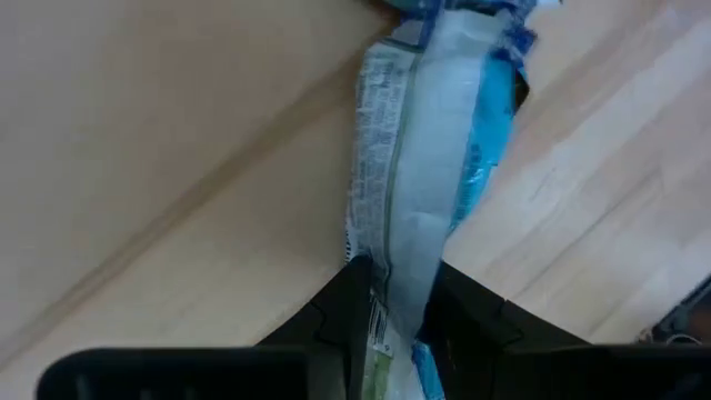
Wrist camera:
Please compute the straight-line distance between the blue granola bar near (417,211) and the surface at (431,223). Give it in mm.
4
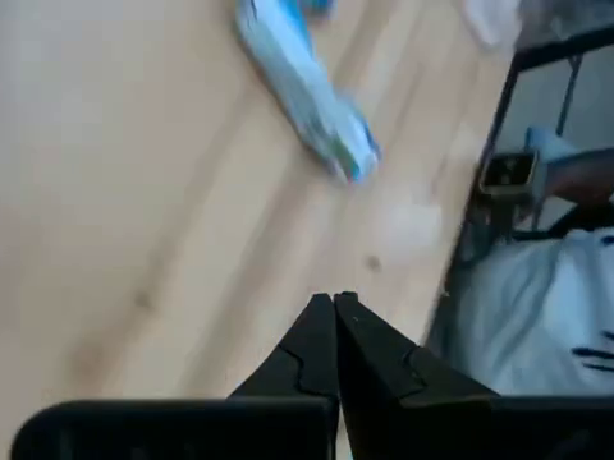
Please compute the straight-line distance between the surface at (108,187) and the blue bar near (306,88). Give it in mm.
127
